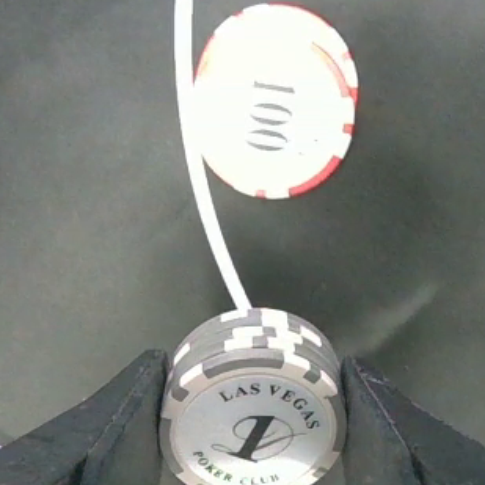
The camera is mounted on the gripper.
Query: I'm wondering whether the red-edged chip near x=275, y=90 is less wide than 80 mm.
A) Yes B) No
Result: A) Yes
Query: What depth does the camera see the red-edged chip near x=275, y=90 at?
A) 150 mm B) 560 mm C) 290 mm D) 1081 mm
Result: A) 150 mm
